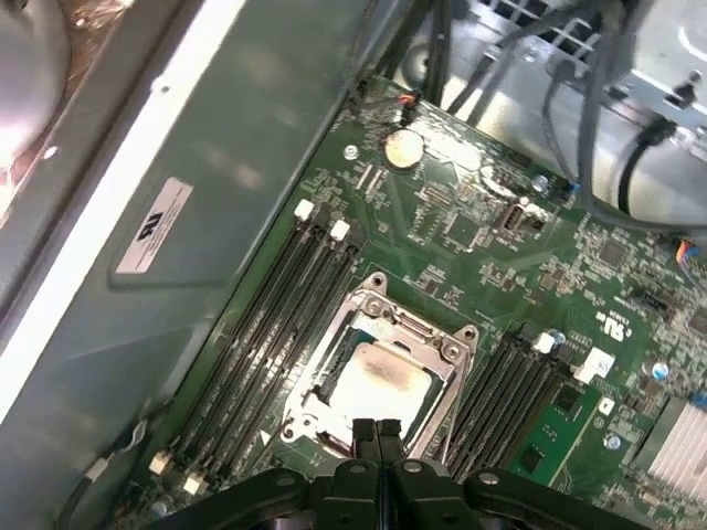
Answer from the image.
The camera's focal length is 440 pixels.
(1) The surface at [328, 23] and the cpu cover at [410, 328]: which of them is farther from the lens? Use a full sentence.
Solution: Depth comparison of the surface at [328, 23] and the cpu cover at [410, 328]: the farther is the cpu cover at [410, 328].
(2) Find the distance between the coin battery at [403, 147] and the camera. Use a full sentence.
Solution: Relative to the camera, the coin battery at [403, 147] sits at a depth of 8.9 in.
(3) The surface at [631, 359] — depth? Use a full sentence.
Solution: The camera sees the surface at [631, 359] at a depth of 9.0 in.
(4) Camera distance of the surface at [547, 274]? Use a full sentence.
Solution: From the viewpoint of this photo, the surface at [547, 274] is 8.9 in away.
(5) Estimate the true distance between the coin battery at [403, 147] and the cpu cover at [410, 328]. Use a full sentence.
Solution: The straight-line distance between the coin battery at [403, 147] and the cpu cover at [410, 328] is 3.7 in.
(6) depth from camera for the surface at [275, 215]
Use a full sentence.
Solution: The range from the camera to the surface at [275, 215] is 9.0 in.
